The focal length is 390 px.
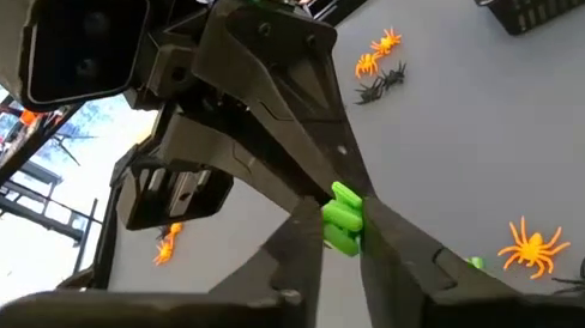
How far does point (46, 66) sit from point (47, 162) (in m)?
3.687

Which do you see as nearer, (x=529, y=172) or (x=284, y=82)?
(x=284, y=82)

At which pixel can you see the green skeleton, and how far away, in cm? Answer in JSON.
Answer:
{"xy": [342, 220], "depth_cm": 10.3}

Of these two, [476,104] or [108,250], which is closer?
[476,104]

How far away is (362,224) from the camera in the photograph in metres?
0.096

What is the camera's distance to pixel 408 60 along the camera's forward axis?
360 millimetres

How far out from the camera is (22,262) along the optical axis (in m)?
3.125

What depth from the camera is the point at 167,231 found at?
0.464 metres

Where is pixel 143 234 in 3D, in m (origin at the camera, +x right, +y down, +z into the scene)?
(-0.191, 0.090, 0.498)

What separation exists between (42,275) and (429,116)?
3.182 metres

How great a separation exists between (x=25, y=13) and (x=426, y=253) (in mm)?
127

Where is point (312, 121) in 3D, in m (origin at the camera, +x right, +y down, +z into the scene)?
(0.007, -0.014, 0.129)

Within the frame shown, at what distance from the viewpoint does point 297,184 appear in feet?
0.447

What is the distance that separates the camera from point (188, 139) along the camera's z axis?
155mm

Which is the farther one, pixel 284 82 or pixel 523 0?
pixel 523 0

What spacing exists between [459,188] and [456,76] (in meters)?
0.105

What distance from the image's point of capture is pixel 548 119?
9.78 inches

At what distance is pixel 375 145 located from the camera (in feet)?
1.082
